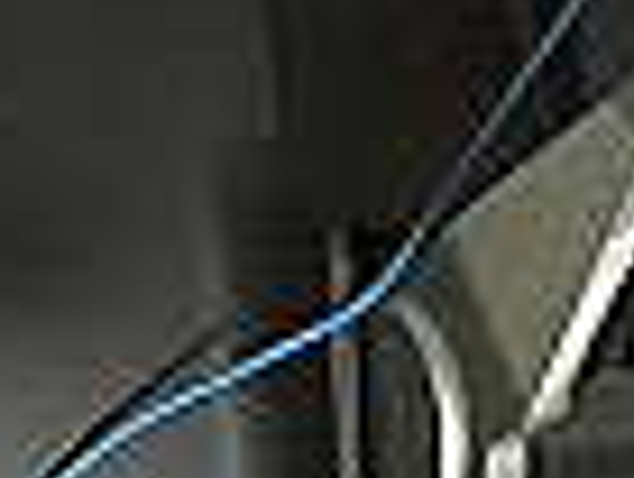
What's the depth of point (592, 427) in this frame (millimetres)? Tell me briefly. It's roughly 303 millimeters from the lens.
distance from camera to point (22, 41) (millimetres)? Tell me briefly. I'd say 320 millimeters.
I'm trying to tell which is farther from the camera, point (215, 32) or point (13, 390). Tell me briefly. Point (215, 32), it's more distant.
camera to point (408, 381) distance pls
In millimetres, please. Tell me briefly. Maybe 297 millimeters.
Find the depth of point (427, 464). In millimetres, please. Tell me briefly. Somewhere near 291 millimeters.
what depth is point (206, 261) at
In millimetres, please. Tell me briefly. It's about 333 millimeters away.
